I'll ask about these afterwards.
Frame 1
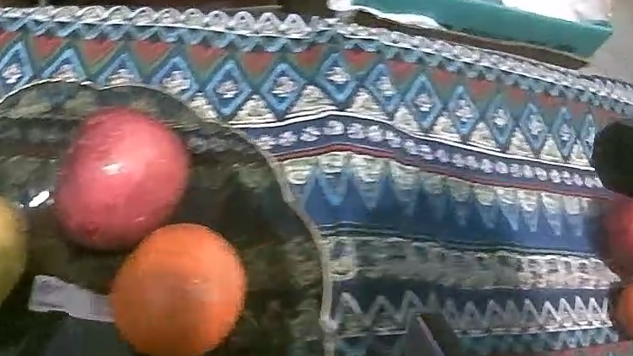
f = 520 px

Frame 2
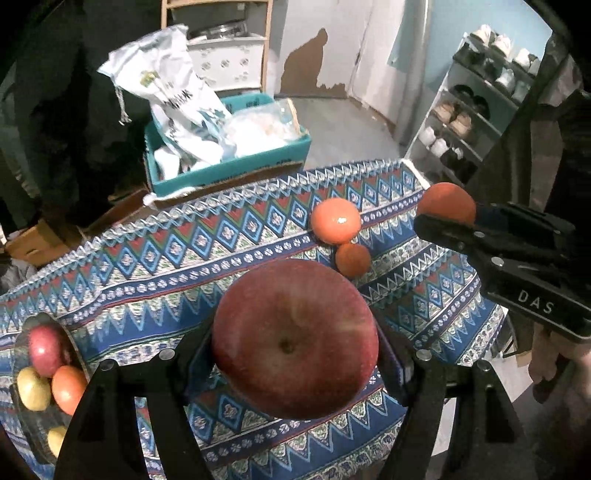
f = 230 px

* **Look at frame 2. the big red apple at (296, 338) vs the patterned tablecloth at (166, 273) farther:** The patterned tablecloth
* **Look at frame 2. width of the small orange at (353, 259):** 5 cm
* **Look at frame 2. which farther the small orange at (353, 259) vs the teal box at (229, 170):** The teal box
